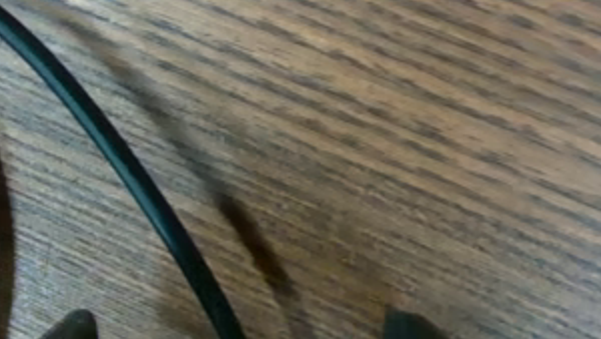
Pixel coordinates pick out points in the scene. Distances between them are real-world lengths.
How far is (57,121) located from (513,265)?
7.4 cm

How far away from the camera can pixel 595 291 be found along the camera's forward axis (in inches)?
3.92

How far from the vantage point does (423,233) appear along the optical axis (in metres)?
0.10

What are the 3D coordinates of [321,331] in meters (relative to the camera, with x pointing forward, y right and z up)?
(0.106, 0.003, -0.025)

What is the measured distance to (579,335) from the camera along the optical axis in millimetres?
101

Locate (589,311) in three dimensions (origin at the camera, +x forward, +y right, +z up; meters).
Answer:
(0.100, 0.042, -0.020)

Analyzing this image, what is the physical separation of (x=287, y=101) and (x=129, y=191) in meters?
0.03

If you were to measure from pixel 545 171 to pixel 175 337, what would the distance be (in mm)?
63

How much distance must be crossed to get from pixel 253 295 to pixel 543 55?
0.06m

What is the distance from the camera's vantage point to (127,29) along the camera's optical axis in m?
0.10

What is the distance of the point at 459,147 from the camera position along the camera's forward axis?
97 mm

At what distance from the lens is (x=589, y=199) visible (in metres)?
0.10

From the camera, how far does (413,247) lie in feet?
0.33

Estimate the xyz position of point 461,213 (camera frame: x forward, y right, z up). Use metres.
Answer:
(0.099, 0.023, -0.006)

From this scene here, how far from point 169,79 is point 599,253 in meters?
0.07

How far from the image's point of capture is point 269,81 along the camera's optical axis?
0.321ft

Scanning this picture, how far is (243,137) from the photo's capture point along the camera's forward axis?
0.10 meters

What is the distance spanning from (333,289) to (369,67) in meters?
0.04
